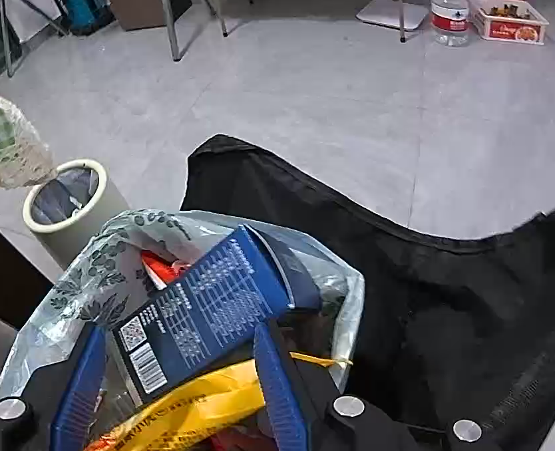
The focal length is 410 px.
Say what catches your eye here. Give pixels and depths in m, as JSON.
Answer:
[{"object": "tilted blue carton", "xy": [218, 304], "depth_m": 0.233}]

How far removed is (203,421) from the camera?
191mm

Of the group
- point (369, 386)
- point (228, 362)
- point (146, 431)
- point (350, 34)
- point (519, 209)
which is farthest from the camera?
point (350, 34)

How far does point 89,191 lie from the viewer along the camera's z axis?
869 mm

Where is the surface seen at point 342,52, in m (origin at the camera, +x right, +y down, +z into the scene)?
(0.281, -0.668, 1.507)

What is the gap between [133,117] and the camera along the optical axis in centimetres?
143.7

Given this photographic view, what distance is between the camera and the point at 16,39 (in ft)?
7.09

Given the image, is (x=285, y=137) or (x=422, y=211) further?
(x=285, y=137)

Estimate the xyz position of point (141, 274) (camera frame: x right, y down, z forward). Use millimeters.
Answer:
(-117, 43, 340)

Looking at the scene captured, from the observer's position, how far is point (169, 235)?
1.042 feet

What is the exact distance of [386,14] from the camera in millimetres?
1618

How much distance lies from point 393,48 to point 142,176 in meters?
1.09

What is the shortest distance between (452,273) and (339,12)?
1.76 metres

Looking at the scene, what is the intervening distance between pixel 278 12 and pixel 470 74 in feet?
3.23

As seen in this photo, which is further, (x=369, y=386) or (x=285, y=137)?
(x=285, y=137)

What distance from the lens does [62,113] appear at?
157.4cm

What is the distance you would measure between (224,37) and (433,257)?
1692mm

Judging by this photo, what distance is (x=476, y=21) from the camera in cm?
150.1
